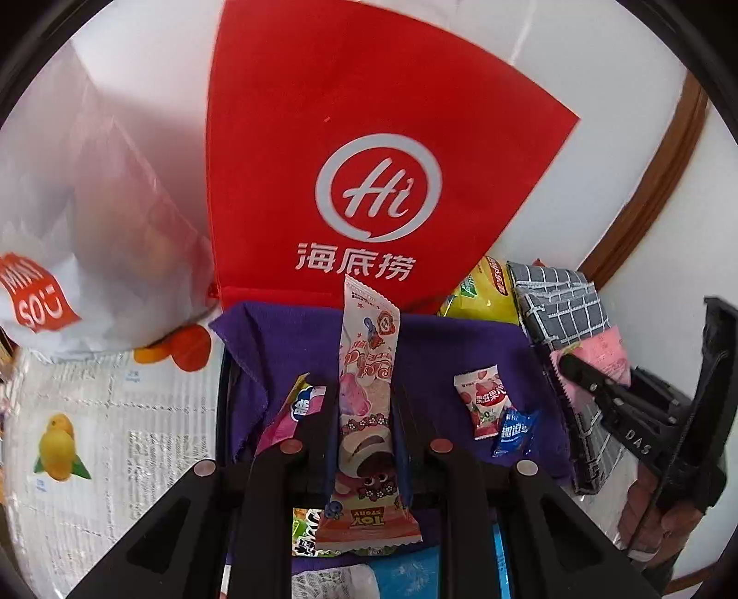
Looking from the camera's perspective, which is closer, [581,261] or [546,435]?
[546,435]

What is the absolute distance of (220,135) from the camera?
0.385 feet

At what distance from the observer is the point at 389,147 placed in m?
0.146

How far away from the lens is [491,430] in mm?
245

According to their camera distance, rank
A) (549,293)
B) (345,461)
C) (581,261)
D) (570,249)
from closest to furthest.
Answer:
(345,461) → (549,293) → (570,249) → (581,261)

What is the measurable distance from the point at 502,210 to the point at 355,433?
193 millimetres

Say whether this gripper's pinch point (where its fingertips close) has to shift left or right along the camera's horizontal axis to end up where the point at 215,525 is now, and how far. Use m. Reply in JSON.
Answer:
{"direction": "left", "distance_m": 0.036}

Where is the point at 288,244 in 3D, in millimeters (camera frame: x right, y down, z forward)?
(-55, -55, 198)

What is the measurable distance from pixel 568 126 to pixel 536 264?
38.1 cm

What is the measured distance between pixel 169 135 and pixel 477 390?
15.86 inches

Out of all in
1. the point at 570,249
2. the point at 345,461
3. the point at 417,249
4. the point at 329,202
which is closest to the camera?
the point at 345,461

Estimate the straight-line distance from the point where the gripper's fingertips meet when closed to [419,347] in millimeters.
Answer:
172

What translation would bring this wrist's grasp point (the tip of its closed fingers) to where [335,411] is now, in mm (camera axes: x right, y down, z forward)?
(-10, -1, -31)

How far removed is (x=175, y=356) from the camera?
21.6 cm

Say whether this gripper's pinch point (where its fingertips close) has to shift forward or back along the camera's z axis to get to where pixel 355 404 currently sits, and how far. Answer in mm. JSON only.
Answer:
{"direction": "back", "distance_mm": 25}

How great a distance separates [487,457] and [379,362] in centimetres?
20.7

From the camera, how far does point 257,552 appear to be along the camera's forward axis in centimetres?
3.9

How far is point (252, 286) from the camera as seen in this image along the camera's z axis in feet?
0.740

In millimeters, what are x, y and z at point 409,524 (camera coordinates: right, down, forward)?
(17, 76, 85)

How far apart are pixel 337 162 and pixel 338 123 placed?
2.6 cm

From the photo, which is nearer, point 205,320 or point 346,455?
point 346,455

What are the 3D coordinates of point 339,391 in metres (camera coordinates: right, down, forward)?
(-0.010, 0.028, 0.109)

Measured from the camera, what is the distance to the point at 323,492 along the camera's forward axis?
6.4cm

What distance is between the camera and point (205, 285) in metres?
0.241

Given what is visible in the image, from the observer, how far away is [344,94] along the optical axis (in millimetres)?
114

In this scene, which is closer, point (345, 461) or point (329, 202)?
point (345, 461)

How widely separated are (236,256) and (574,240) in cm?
57.9
